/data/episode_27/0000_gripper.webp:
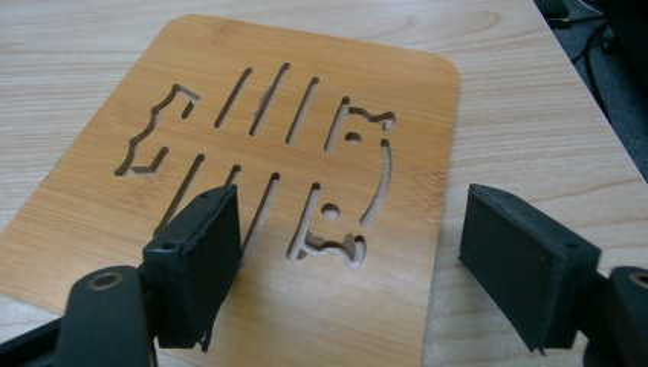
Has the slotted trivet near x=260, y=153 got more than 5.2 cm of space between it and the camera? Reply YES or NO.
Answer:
YES.
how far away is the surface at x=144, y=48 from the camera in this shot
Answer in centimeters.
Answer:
Around 16.0 cm.
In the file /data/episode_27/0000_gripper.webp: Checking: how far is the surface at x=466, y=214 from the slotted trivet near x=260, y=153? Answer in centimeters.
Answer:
Around 7.6 cm.
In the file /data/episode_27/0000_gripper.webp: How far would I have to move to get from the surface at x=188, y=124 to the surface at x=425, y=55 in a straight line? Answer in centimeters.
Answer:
Around 10.8 cm.
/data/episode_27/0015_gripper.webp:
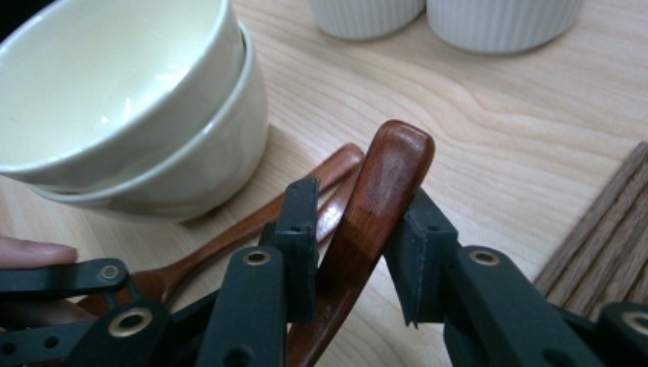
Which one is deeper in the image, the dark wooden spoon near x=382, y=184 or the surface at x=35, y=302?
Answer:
The surface at x=35, y=302.
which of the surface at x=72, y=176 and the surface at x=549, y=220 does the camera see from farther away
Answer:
The surface at x=549, y=220.
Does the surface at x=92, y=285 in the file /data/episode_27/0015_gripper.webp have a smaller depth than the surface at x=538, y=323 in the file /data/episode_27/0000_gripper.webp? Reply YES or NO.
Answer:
NO.
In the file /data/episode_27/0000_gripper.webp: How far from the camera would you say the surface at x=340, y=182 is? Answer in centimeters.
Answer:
Around 12.0 cm.
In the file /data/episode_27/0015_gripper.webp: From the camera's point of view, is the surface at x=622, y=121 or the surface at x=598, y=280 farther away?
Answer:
The surface at x=622, y=121.
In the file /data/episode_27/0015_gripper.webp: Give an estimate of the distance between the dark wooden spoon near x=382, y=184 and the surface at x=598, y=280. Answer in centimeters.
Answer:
Around 9.9 cm.
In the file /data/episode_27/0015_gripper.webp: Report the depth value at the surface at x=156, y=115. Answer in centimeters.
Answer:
Around 10.9 cm.
